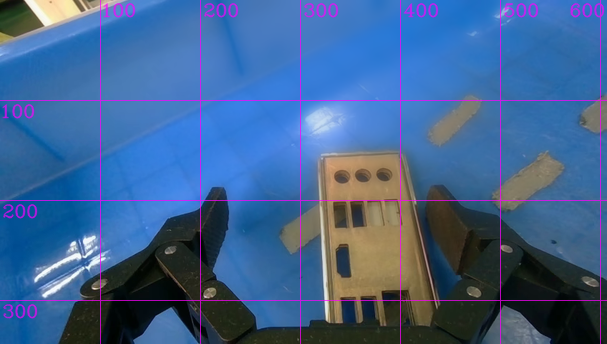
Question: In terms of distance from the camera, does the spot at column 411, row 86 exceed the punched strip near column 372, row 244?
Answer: yes

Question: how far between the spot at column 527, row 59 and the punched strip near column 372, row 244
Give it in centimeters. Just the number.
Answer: 18.6

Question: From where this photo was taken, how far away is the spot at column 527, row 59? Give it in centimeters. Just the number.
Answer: 22.3

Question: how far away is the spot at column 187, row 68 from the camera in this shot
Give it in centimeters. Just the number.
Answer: 20.2

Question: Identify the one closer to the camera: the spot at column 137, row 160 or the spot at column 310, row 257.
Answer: spot at column 310, row 257

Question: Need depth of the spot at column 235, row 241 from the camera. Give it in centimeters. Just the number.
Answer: 16.6

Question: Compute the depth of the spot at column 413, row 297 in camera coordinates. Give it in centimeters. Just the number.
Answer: 14.1

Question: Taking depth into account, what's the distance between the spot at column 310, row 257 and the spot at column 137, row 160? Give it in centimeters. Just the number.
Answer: 13.1

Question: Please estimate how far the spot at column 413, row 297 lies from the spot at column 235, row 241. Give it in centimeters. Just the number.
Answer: 9.2

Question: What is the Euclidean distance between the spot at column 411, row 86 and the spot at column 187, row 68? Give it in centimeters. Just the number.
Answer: 15.2

